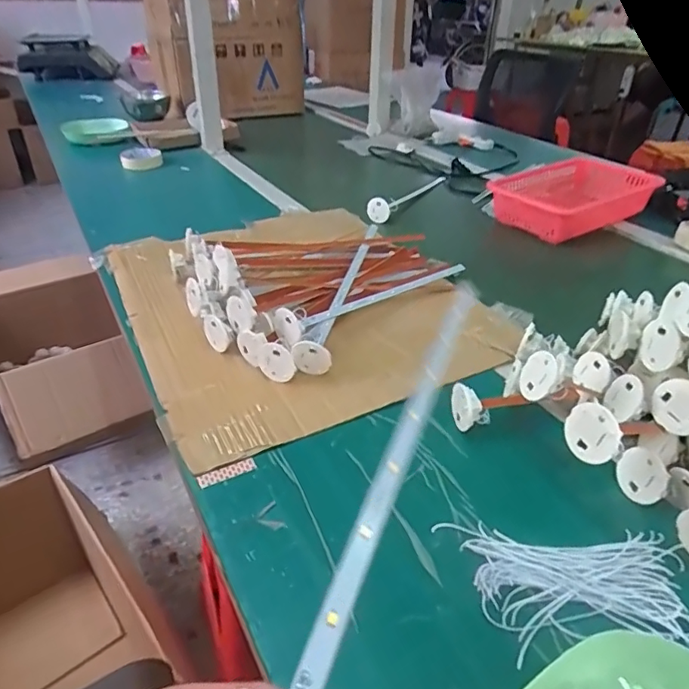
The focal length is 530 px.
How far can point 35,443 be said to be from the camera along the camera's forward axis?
1.286m

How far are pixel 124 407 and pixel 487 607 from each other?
47.88 inches

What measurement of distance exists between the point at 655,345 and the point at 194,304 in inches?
16.43

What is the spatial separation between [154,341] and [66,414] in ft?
3.040

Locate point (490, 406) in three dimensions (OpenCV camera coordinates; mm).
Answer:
(124, 53, 452)

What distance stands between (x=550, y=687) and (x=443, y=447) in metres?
0.199

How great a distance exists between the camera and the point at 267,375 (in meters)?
0.507

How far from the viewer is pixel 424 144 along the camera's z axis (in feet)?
4.466

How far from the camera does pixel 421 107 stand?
1.396 meters

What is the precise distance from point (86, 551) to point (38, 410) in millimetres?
431

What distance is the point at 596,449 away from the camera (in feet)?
1.143

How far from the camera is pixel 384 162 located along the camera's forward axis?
51.12 inches

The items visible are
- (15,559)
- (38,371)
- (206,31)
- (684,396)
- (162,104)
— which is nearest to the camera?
(684,396)

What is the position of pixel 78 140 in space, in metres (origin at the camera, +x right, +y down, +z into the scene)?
(-0.647, -0.497, 1.298)

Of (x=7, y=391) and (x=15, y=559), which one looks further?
(x=7, y=391)

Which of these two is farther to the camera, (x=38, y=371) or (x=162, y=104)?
(x=162, y=104)

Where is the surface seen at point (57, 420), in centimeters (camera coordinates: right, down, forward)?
(-70.3, 18.6, 131.0)

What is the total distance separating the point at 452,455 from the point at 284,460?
13.9 cm

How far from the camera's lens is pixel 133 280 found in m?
0.675

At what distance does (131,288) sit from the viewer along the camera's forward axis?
67.0 cm

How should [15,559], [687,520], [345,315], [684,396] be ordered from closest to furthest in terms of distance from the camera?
[687,520] < [684,396] < [345,315] < [15,559]

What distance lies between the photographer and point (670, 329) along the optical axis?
1.288 feet

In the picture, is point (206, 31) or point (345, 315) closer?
point (345, 315)
